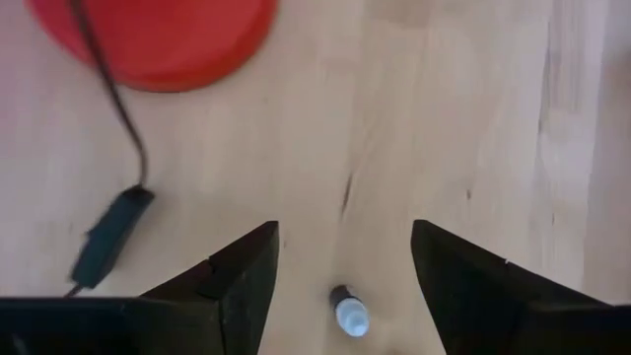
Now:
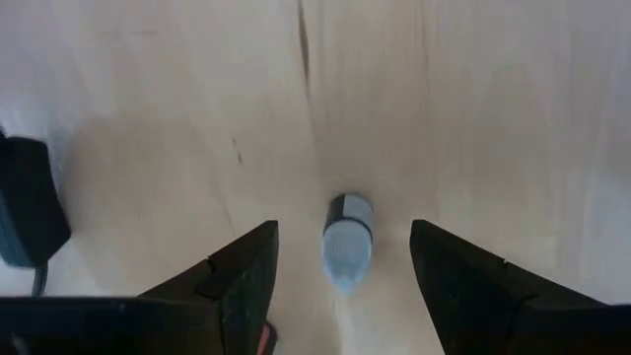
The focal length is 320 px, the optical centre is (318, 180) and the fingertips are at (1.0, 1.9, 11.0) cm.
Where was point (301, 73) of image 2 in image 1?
[339, 209]
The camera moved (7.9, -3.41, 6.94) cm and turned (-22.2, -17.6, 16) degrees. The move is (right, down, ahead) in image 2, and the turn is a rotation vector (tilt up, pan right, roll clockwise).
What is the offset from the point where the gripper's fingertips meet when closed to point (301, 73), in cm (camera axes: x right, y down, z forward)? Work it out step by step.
In image 1: (339, 209)
Lens distortion: small
With the camera's turn undone = (339, 209) rotated by (22.2, 17.6, -16) degrees = (436, 57)
Disparity in x = 436 - 301 = 135 px
Pixels from centre = 436 - 318 = 118 px
Depth = (focal length * move right - pixels from centre * move ahead) / disparity = (320 * 7.9 - 118 * 6.94) / 135 = (2528 - 818.92) / 135 = 1709.08 / 135 = 12.7 cm
Right of the camera = (x - centre x) * depth / focal length = (301 - 318) * 12.7 / 320 = -0.7 cm
Down from the camera = (y - centre y) * depth / focal length = (73 - 180) * 12.7 / 320 = -4.2 cm
From the fingertips = (right, down, depth) - fingertips = (-0.7, -4.2, 12.7) - (1.0, 1.9, 11.0) = (-1.7, -6.1, 1.7) cm
Is that point where the fingertips would close? no
